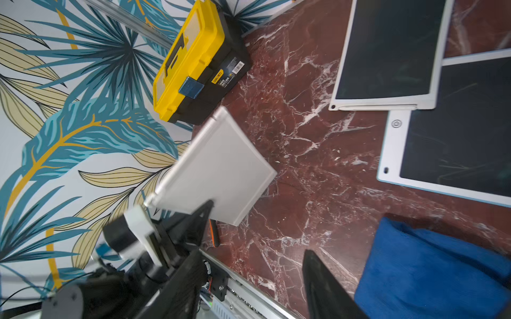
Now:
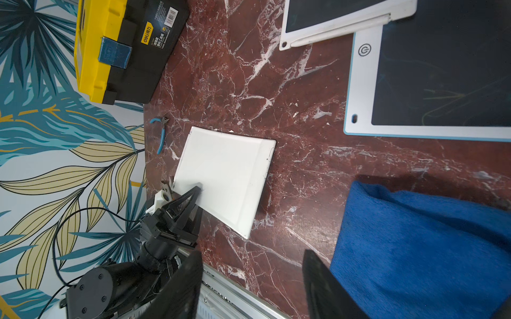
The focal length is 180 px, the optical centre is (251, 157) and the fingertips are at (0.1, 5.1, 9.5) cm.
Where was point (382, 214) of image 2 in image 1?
[405, 244]
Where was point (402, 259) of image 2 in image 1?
[420, 280]
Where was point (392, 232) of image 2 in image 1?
[413, 258]
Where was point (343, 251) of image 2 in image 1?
[371, 272]
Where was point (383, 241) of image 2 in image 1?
[405, 265]
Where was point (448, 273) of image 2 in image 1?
[454, 293]
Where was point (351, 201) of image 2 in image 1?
[380, 232]
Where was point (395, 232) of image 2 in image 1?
[415, 258]
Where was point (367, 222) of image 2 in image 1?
[393, 249]
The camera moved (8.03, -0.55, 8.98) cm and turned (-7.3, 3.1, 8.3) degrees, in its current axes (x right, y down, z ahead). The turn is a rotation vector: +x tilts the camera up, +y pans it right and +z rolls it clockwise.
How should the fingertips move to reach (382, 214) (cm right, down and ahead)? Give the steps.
In image 1: (405, 244)
Lens distortion: small, but non-square pixels can throw off triangulation
Depth by eye ≈ 18.6 cm
Right of the camera ≈ 13.6 cm
Down from the camera ≈ 5.6 cm
Offset = (right, down, depth) − fingertips = (13.6, 5.6, 18.6) − (0.1, 5.1, 9.5) = (13.5, 0.5, 9.1) cm
Would the fingertips close on that exact spot? no
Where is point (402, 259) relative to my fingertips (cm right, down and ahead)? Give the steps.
In image 1: (420, 280)
Lens distortion: small, but non-square pixels can throw off triangulation
Depth by eye ≈ 17.4 cm
Right of the camera ≈ 14.7 cm
Down from the camera ≈ 9.3 cm
Offset = (right, down, depth) − fingertips = (14.7, 9.3, 17.4) − (0.1, 5.1, 9.5) = (14.6, 4.2, 7.9) cm
Would the fingertips close on that exact spot? no
